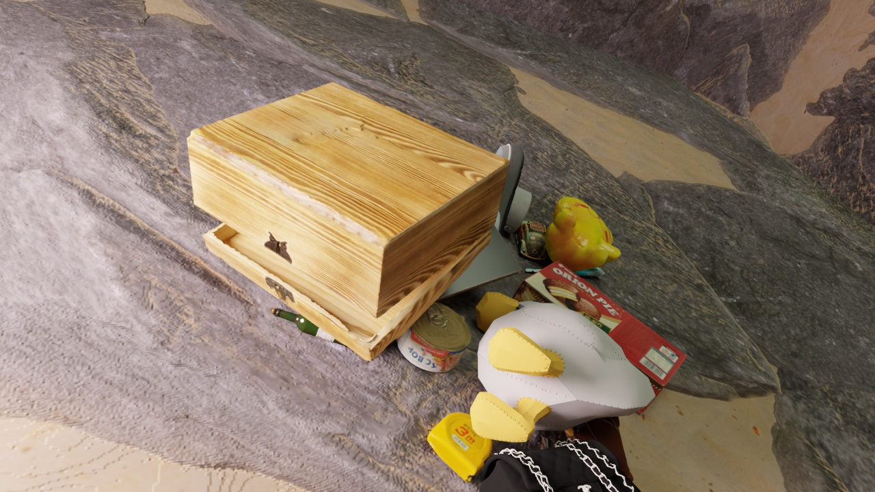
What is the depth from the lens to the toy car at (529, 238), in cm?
109.5
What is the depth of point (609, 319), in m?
0.88
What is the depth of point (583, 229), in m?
1.05
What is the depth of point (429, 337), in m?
0.75
